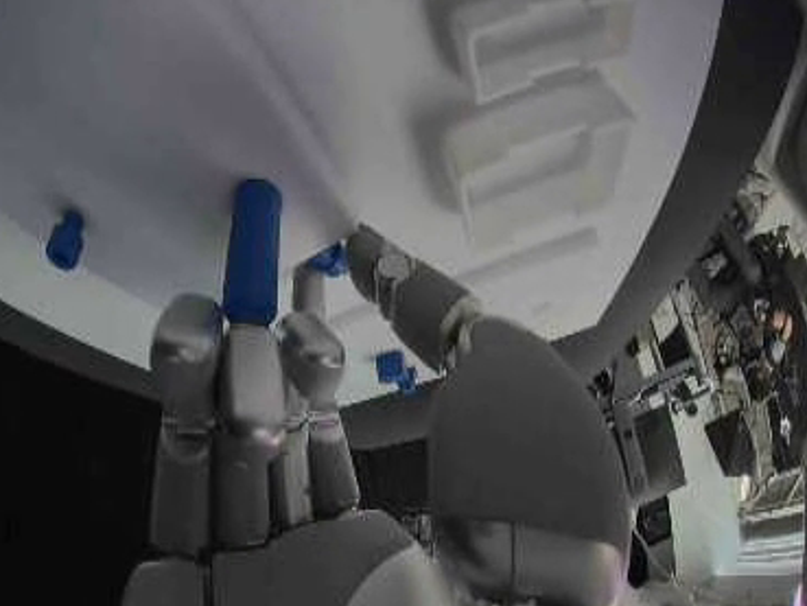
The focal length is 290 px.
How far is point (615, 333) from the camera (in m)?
0.30
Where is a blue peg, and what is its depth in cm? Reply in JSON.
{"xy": [252, 248], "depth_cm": 8.1}
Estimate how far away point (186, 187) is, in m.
0.09
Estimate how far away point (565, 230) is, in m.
0.14
